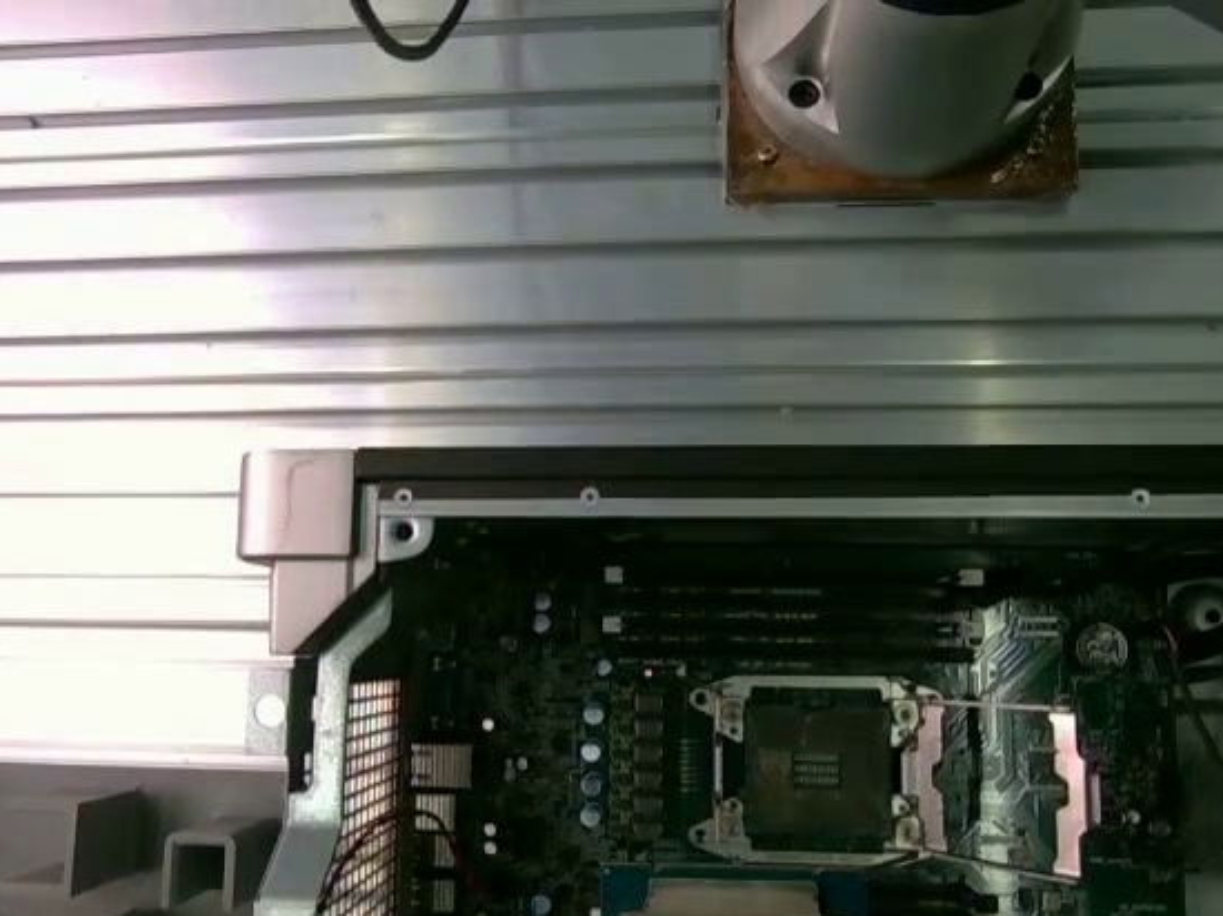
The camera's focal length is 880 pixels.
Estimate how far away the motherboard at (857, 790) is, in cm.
34.1
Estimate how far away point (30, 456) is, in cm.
42.2
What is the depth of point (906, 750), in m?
0.343
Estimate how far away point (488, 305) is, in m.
0.405
